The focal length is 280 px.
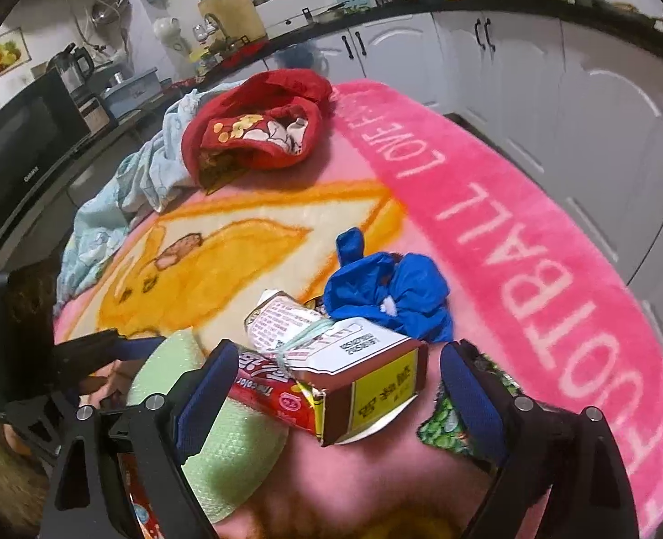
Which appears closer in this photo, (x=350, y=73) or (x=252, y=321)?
(x=252, y=321)

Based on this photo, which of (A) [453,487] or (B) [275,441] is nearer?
(A) [453,487]

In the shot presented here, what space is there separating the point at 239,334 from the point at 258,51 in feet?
4.322

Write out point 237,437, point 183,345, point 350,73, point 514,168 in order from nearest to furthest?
point 237,437, point 183,345, point 514,168, point 350,73

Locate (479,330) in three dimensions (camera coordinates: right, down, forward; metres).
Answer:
(0.079, 0.033, 0.134)

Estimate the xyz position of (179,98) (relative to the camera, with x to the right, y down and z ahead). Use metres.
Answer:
(-0.737, -0.818, 1.014)

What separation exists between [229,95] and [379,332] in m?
0.327

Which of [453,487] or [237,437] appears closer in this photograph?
[453,487]

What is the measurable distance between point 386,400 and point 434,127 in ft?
0.988

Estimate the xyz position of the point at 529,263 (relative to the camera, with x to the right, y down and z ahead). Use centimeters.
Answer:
(12.4, -0.4, 14.4)

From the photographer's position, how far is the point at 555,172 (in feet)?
2.024

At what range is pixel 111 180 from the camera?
1.407 feet

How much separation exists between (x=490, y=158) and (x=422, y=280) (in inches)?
6.71

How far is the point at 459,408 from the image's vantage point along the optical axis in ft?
0.280

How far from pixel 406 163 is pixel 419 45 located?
1.218m

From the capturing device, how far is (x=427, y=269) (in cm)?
14.1

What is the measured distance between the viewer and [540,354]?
111mm

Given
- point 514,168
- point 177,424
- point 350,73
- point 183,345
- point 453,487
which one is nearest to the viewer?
point 177,424

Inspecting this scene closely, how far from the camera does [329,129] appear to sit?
36.0cm

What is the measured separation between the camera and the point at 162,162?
1.204 ft

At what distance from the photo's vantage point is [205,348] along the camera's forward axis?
19.3 cm

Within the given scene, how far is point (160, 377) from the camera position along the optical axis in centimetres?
14.9

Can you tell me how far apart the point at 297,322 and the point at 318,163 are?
225 millimetres
